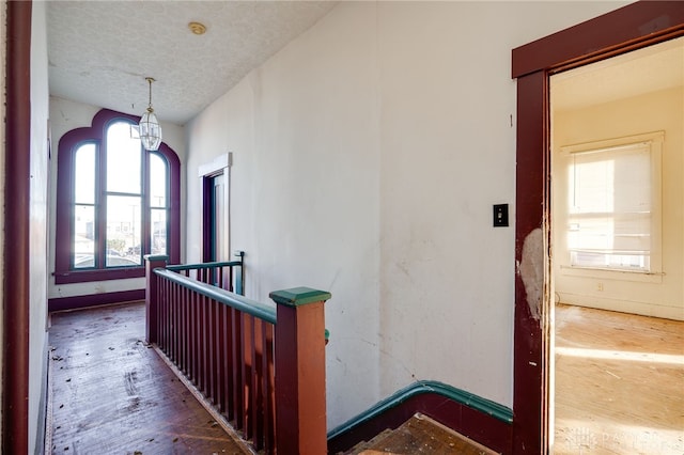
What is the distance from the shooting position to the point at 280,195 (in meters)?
3.20

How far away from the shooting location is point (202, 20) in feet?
8.77

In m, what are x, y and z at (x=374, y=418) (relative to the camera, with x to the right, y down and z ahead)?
(0.21, 1.21, 2.06)

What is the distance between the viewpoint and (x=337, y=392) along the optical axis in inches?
101

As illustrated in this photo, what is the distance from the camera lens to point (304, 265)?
290 centimetres

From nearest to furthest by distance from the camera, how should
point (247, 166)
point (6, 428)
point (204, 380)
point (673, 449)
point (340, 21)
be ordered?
1. point (6, 428)
2. point (673, 449)
3. point (204, 380)
4. point (340, 21)
5. point (247, 166)

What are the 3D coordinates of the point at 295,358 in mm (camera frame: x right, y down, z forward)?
(-179, 504, 1250)

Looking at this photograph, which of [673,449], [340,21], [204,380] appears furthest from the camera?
[340,21]

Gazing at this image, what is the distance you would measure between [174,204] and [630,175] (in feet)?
21.3

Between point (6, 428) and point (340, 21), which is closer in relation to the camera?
point (6, 428)

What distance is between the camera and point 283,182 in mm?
3152

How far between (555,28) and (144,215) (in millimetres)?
5514

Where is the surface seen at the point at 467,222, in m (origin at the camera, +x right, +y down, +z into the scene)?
(0.68, -0.03, 1.76)

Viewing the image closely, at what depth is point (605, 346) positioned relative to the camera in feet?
9.63

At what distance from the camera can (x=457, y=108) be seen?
1793 mm

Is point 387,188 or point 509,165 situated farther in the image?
point 387,188

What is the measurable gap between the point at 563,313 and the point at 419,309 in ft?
10.7

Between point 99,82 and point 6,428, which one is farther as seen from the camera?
point 99,82

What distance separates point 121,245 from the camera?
16.1ft

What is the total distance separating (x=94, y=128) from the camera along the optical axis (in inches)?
182

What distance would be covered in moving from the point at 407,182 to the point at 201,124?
13.1 feet

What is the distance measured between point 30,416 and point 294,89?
2790 mm

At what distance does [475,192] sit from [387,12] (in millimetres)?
1380
